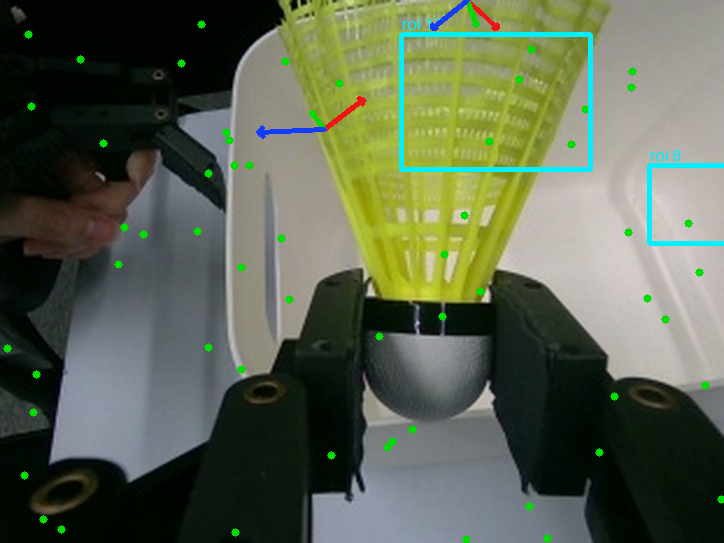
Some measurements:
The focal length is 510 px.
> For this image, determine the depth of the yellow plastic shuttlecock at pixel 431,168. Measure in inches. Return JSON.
{"result_in": 3.4}
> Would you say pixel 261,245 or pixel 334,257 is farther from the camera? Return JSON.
{"result": "pixel 334,257"}
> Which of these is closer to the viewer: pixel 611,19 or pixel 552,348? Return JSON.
{"result": "pixel 552,348"}
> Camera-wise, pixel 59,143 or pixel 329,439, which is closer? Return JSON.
{"result": "pixel 329,439"}
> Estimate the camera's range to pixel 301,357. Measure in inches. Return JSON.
{"result_in": 2.9}
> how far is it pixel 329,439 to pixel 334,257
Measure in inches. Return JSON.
{"result_in": 9.9}
